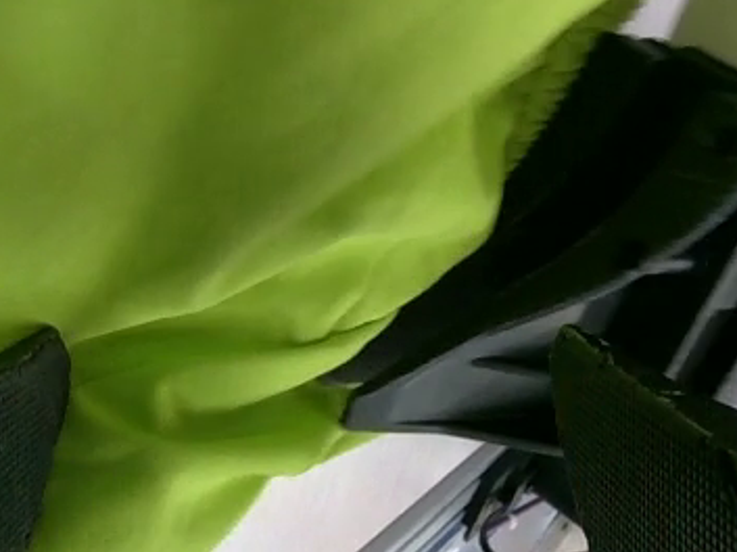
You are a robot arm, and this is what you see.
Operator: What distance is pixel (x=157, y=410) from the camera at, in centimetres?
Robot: Close to 14.6 cm.
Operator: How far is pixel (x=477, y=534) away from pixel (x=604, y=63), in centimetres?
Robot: roughly 46.6 cm
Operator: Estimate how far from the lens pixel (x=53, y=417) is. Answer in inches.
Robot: Its depth is about 5.4 in.
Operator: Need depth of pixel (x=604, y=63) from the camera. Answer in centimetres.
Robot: Approximately 22.8 cm.
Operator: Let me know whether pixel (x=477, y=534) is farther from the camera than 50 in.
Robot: no
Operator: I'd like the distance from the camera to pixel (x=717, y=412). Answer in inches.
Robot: Somewhere near 4.1 in.
